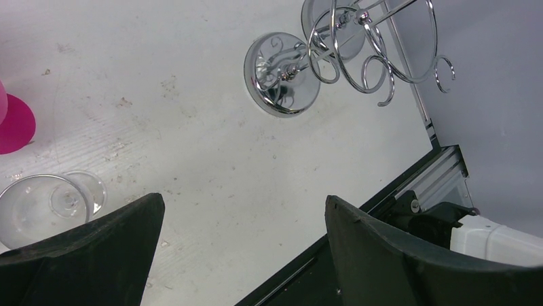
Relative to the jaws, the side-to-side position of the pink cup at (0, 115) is 21.7 cm left.
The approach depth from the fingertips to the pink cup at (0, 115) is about 11.1 cm.
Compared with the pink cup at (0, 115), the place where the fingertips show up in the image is lower.
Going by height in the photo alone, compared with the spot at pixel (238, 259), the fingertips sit higher.
